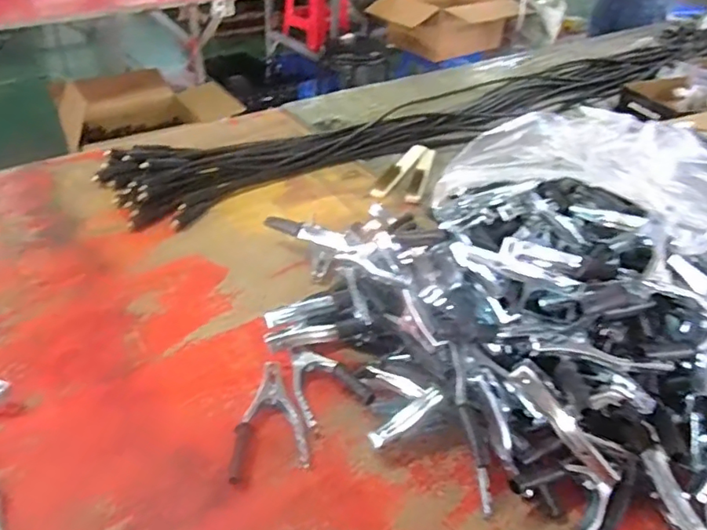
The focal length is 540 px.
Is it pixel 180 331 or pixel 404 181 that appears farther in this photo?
pixel 404 181

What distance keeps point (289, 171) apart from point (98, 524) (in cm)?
68.8

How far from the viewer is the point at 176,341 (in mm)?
701

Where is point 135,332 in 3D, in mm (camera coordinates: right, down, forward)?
(-287, 88, 704)

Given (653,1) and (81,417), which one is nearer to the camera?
(81,417)

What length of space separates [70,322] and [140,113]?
5.795ft

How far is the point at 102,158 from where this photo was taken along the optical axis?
1.033m

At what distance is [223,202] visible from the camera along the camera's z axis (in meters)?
0.945

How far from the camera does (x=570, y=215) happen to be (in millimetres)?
736

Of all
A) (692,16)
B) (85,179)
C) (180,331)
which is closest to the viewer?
(180,331)

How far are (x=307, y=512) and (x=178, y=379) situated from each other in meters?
0.230

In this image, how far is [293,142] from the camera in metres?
1.106

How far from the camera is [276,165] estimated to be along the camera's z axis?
103.8cm

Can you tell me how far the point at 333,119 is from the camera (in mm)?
1269

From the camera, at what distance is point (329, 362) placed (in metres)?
0.662

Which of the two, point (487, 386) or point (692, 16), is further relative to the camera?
point (692, 16)

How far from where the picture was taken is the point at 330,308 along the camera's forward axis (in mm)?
683

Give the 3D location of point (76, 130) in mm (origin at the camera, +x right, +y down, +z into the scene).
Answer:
(-972, -471, 1874)

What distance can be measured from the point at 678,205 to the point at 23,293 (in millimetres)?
830

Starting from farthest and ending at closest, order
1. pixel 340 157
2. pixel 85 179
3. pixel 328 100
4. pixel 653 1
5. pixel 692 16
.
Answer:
pixel 653 1
pixel 692 16
pixel 328 100
pixel 340 157
pixel 85 179

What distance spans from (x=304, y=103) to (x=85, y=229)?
0.619 metres

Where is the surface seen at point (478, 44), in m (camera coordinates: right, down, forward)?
(0.607, -1.082, 2.689)

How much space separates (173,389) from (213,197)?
0.406 metres
